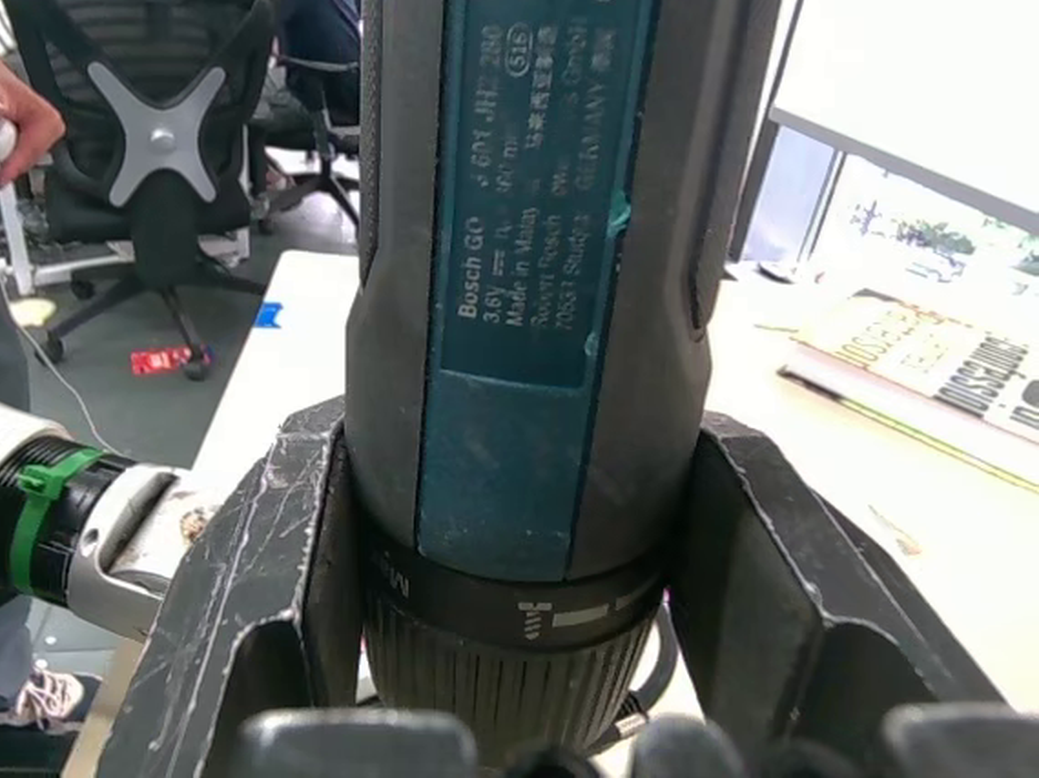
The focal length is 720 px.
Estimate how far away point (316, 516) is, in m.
0.06
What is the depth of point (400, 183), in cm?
6.1
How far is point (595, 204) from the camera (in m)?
0.06
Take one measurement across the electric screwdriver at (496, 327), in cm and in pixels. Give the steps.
Physical size ≈ 3.2 cm
Endpoints: (350, 322), (704, 336)
Size in pixels = √((704 - 350)² + (336 - 322)²) = 354 px
